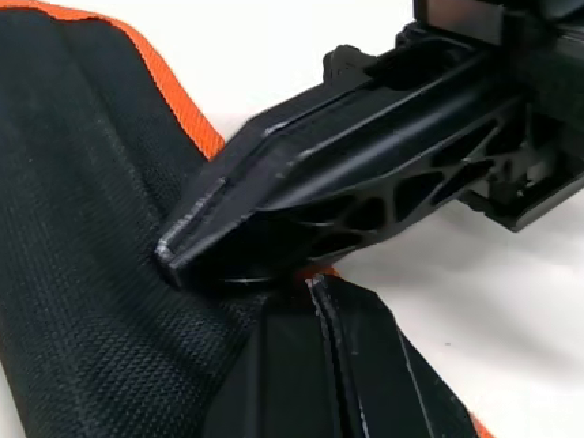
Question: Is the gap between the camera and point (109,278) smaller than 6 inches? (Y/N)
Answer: Y

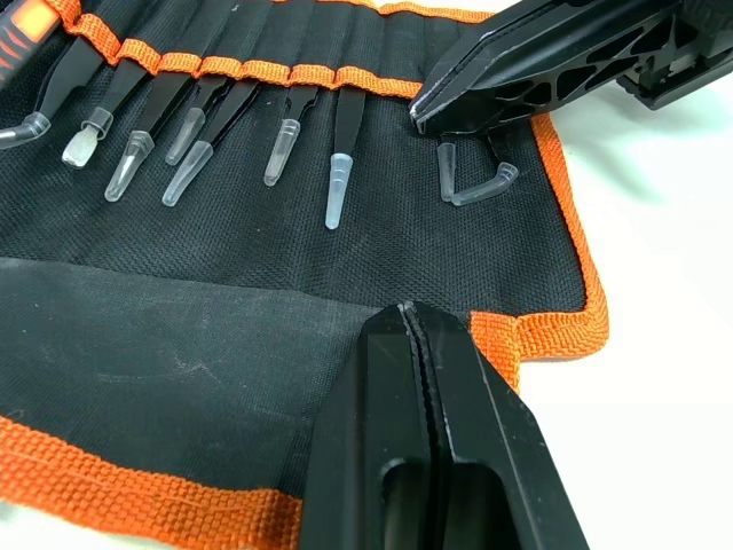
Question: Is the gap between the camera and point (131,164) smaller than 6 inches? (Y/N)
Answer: Y

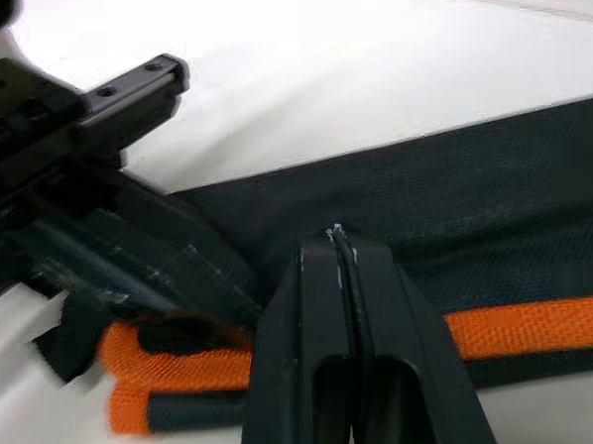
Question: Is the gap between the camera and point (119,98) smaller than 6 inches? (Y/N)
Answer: Y

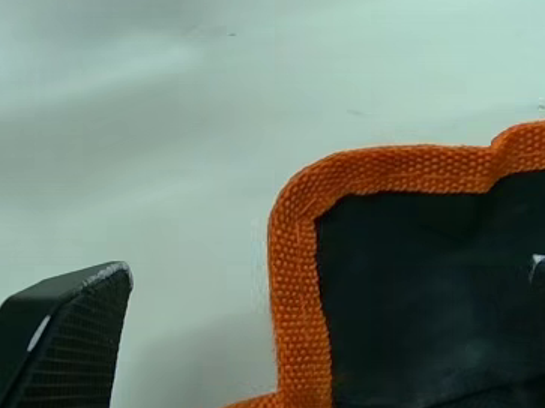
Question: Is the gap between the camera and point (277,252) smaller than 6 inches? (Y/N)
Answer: Y

